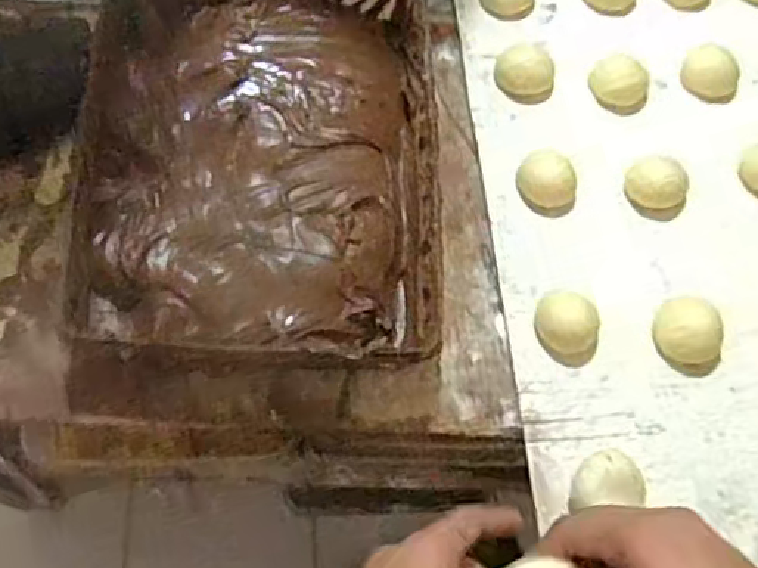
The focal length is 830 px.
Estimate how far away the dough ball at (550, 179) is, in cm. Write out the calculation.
Opposite edges: (546, 150), (546, 217)
True size ~ 5.7 cm
Size in pixels = 217 - 150 = 67 px
Depth = focal length * true size / size in pixels = 830 * 5.7 / 67 = 70.6 cm
